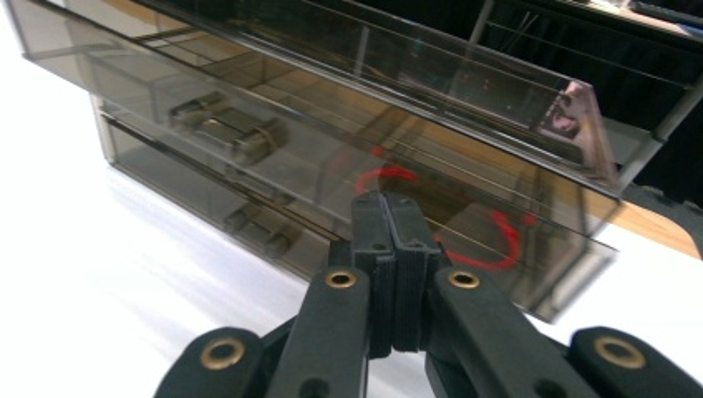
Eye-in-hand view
At what distance from the camera does pixel 407,252 appear (cm)? about 7.4 cm
From where this photo was taken, how far away is pixel 561,272 (cm)? about 11.3 cm
Looking at this photo, is pixel 483,206 or pixel 32,218 farther from where the picture was taken? pixel 32,218
Give me the depth of pixel 589,161. (Unit: cm) about 12.3 cm
How far is pixel 521,101 from me, looking through this camera (cm)? about 20.8 cm
How far apart are pixel 483,206 and pixel 521,101 in real space, point to point (cm)? about 12.3 cm
